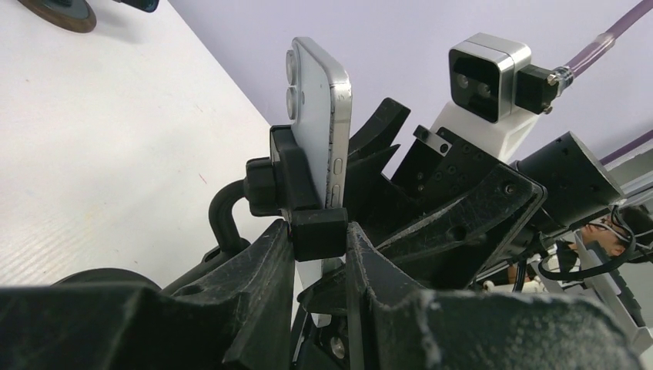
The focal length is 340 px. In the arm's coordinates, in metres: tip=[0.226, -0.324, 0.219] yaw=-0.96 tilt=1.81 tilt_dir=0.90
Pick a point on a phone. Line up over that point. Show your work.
Phone: at (318, 92)
Spot straight below the gripper: below the image
Error right in the image ≈ -0.043 m
Error up in the image ≈ 0.010 m
Image right, in the arm's axes = (cos(yaw), sin(yaw)) = (cos(-0.96), sin(-0.96)) = (0.574, -0.819)
Image up, in the arm's axes = (-sin(yaw), cos(yaw)) = (0.819, 0.574)
Move = error right × image right + error up × image up = -0.043 × (0.574, -0.819) + 0.010 × (0.819, 0.574) = (-0.016, 0.041) m
Goal = tip + move = (0.226, -0.324) + (-0.016, 0.041) = (0.210, -0.283) m
Distance to move = √((-0.016)² + 0.041²) = 0.044 m
Lined up before moving (within 0.02 m)? 0.044 ≥ 0.02, so no
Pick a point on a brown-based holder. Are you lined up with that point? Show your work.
Brown-based holder: at (75, 25)
Spot straight below the gripper: below the image
Error right in the image ≈ -0.243 m
Error up in the image ≈ 0.314 m
Image right, in the arm's axes = (cos(yaw), sin(yaw)) = (cos(-0.96), sin(-0.96)) = (0.574, -0.819)
Image up, in the arm's axes = (-sin(yaw), cos(yaw)) = (0.819, 0.574)
Move = error right × image right + error up × image up = -0.243 × (0.574, -0.819) + 0.314 × (0.819, 0.574) = (0.118, 0.379) m
Goal = tip + move = (0.226, -0.324) + (0.118, 0.379) = (0.344, 0.055) m
Distance to move = √(0.118² + 0.379²) = 0.397 m
Lined up (within 0.02 m)? 0.397 ≥ 0.02, so no
